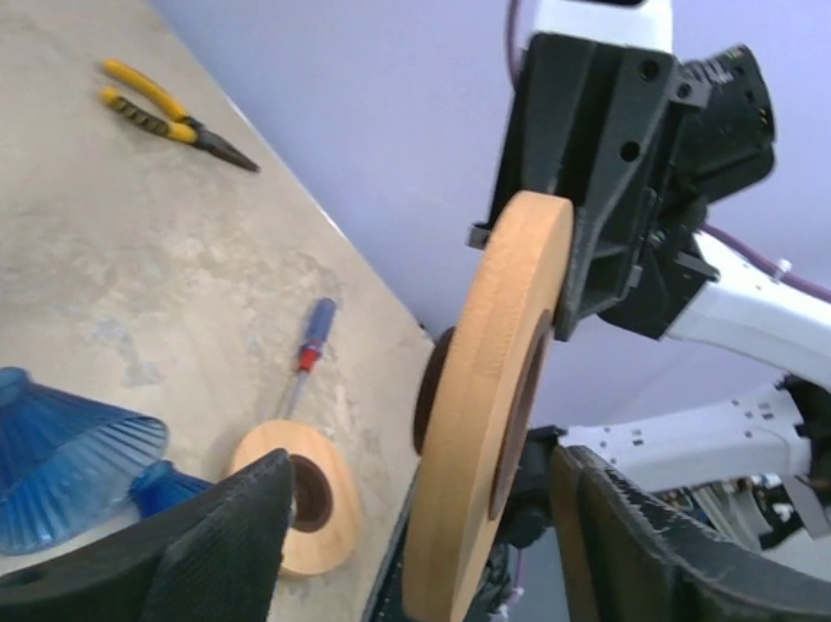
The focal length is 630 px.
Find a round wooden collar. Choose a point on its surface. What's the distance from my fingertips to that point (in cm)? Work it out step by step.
Where the fingertips would meet: at (431, 455), depth ~ 14.8 cm
Round wooden collar: at (474, 413), depth ~ 11.6 cm
Forward = object depth - fingertip depth = 11.6 - 14.8 = -3.2 cm
Right of the fingertips ~ 1.0 cm
Down from the fingertips ~ -1.3 cm
Straight-line distance = sqrt(forward**2 + right**2 + down**2) = sqrt((-3.2)**2 + 1.0**2 + (-1.3)**2) = 3.6 cm
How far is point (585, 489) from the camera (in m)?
0.116
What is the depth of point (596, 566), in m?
0.108
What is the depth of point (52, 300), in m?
0.404
